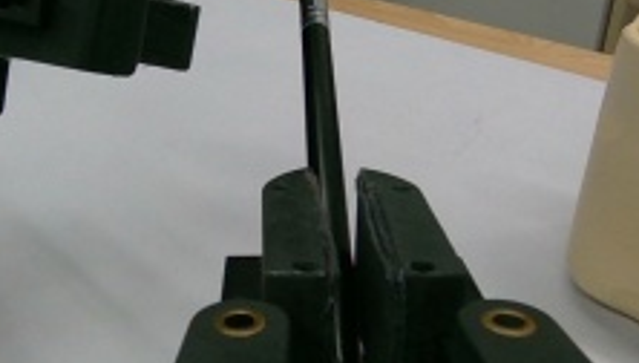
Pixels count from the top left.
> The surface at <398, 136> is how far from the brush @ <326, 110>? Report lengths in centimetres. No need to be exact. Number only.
26
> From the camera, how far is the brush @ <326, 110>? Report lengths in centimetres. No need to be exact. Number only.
11
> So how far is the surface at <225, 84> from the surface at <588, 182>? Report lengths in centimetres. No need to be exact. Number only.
27
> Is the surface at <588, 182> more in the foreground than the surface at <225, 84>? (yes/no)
Yes.
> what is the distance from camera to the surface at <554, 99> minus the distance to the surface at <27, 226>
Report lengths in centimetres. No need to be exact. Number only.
10
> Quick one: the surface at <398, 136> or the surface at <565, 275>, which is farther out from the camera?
surface at <398, 136>
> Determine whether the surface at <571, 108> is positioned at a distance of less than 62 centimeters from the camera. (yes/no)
Yes.
